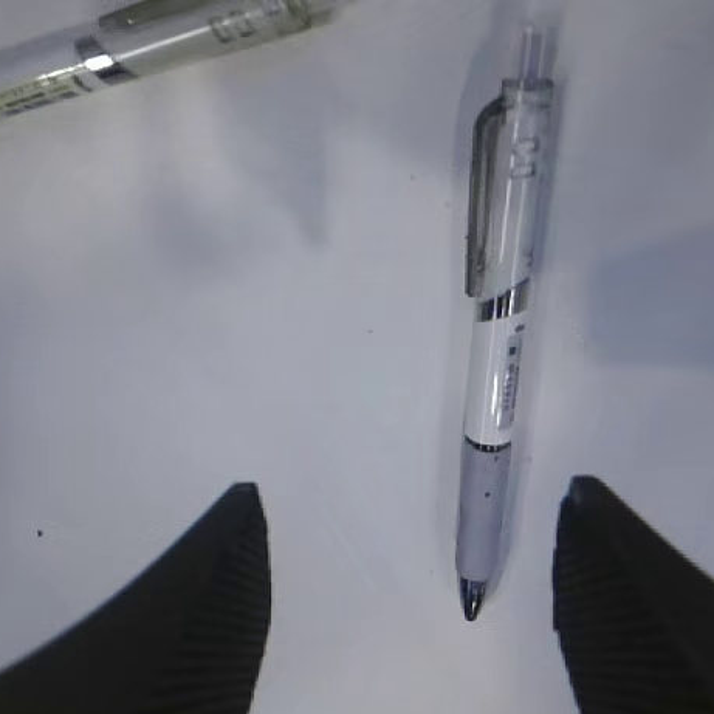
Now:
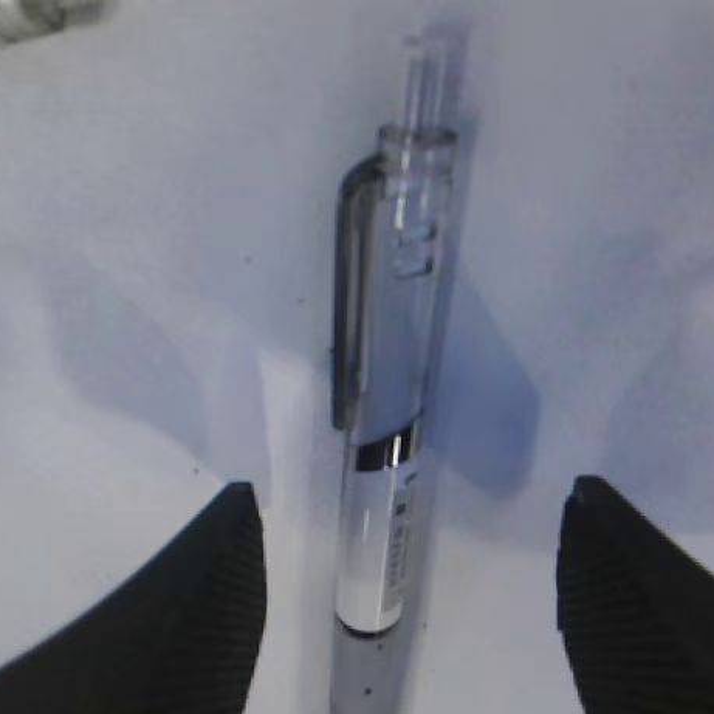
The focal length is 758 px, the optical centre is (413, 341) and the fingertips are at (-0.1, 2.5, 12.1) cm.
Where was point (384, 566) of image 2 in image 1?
[500, 394]
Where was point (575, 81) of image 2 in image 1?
[636, 41]
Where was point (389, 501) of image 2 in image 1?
[504, 343]
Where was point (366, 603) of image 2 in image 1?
[486, 423]
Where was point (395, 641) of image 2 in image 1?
[508, 455]
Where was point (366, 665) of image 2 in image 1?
[486, 473]
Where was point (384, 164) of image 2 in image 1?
[505, 102]
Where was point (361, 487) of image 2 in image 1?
[484, 332]
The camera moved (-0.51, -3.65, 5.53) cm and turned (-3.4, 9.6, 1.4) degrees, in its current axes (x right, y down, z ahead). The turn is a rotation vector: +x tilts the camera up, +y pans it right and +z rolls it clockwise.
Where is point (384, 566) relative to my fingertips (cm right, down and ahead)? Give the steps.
Match in image 1: (500, 394)
Lens distortion: small
Corrected for the turn = (500, 394) rotated by (3.4, -9.6, -1.4) degrees = (373, 348)
Disparity in y = 348 − 566 = -218 px
Pixels from centre = 348 − 341 = 7 px
Depth = (focal length × move down − pixels from centre × move ahead) / disparity = (758 × (-3.65) − 7 × 5.53) / (-218) = (-2766.7 − 38.71) / (-218) = -2805.41 / (-218) = 12.9 cm
Right of the camera = (x − centre x) × depth / focal length = (384 − 413) × 12.9 / 758 = -0.5 cm
Down from the camera = (y − centre y) × depth / focal length = (566 − 341) × 12.9 / 758 = 3.8 cm
From the fingertips = (right, down, depth) − fingertips = (-0.5, 3.8, 12.9) − (-0.1, 2.5, 12.1) = (-0.4, 1.3, 0.8) cm
Between the fingers? maybe
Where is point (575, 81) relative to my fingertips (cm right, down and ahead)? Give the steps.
Match in image 1: (636, 41)
Lens distortion: small
Corrected for the turn = (636, 41) rotated by (3.4, -9.6, -1.4) degrees = (499, -5)
Disparity in y = -5 − 81 = -86 px
Pixels from centre = -5 − 341 = -346 px
Depth = (focal length × move down − pixels from centre × move ahead) / disparity = (758 × (-3.65) − (-346) × 5.53) / (-86) = (-2766.7 − (-1913.38)) / (-86) = -853.32 / (-86) = 9.9 cm
Right of the camera = (x − centre x) × depth / focal length = (575 − 413) × 9.9 / 758 = 2.1 cm
Down from the camera = (y − centre y) × depth / focal length = (81 − 341) × 9.9 / 758 = -3.4 cm
From the fingertips = (right, down, depth) − fingertips = (2.1, -3.4, 9.9) − (-0.1, 2.5, 12.1) = (2.2, -5.9, -2.2) cm
Between the fingers? no
